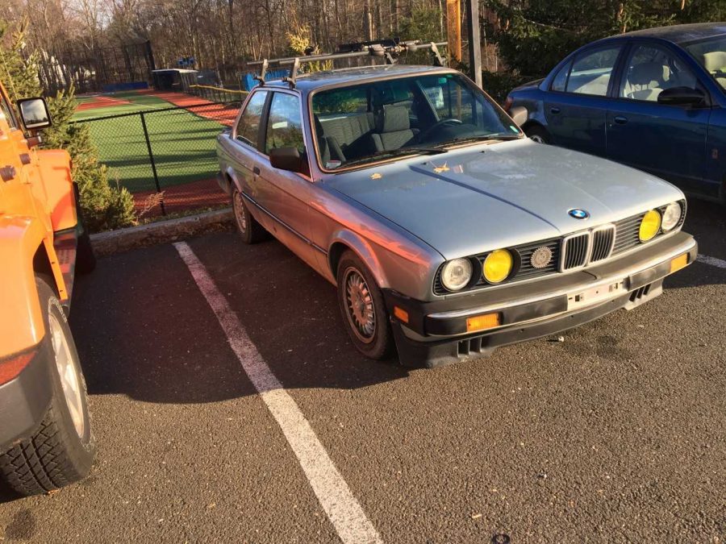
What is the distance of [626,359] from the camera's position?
3643mm

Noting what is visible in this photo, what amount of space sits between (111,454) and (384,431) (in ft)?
4.80

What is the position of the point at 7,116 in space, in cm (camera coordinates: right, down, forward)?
(-262, -115, 450)

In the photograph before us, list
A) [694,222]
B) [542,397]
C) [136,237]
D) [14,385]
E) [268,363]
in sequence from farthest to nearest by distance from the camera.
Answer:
[136,237]
[694,222]
[268,363]
[542,397]
[14,385]

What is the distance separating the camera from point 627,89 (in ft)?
19.5

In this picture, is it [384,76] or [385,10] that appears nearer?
[384,76]

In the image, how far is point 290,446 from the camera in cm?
319

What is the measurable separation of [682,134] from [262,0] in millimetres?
52999

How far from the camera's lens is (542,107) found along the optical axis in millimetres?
6801

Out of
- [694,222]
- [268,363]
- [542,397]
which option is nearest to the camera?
[542,397]

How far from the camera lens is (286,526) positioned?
264 cm

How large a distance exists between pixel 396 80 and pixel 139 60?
200ft

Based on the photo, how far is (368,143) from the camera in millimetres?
4355

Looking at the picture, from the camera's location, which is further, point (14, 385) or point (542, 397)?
point (542, 397)

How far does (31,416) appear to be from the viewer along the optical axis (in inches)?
92.5

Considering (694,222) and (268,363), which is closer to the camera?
(268,363)

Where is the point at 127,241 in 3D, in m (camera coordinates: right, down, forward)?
(-2.60, -0.34, 6.76)

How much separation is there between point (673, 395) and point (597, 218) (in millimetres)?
1031

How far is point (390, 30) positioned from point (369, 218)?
1516 inches

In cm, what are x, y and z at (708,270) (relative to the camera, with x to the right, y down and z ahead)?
(266, -1, 470)

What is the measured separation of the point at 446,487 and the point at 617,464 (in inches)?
31.3

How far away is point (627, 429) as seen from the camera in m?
3.03

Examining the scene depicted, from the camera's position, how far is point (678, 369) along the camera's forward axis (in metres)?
3.49
